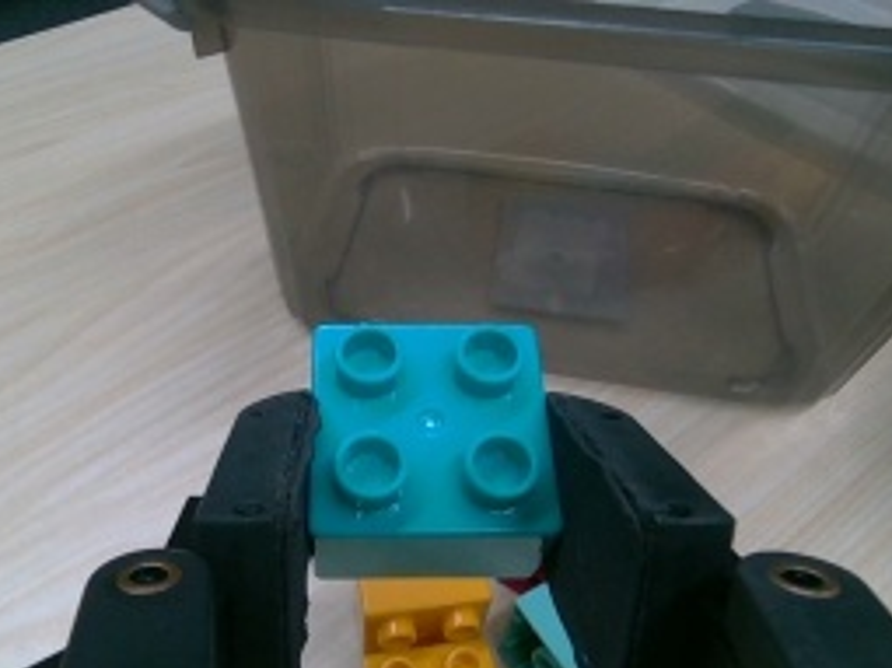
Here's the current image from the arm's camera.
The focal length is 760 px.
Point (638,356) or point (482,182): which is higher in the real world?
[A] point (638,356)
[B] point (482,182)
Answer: B
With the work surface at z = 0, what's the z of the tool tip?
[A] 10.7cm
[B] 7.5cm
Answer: A
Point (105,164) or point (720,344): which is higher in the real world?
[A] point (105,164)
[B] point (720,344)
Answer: B
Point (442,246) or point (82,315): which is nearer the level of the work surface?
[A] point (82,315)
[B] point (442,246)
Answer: A
